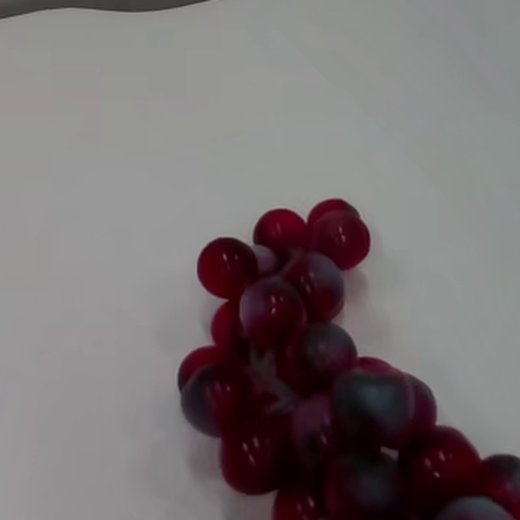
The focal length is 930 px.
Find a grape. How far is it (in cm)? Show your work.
Pixel: (226, 262)
Edges: (205, 289), (246, 245)
Apparent size = √((246 − 205)² + (289 − 245)²) = 60 px
Physical size ≈ 1.8 cm
Distance from the camera = focal length × physical size ÷ apparent size = 930 × 1.8 ÷ 60 = 27.9 cm
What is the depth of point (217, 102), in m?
0.387
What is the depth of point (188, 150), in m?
0.366
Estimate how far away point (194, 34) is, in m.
0.426
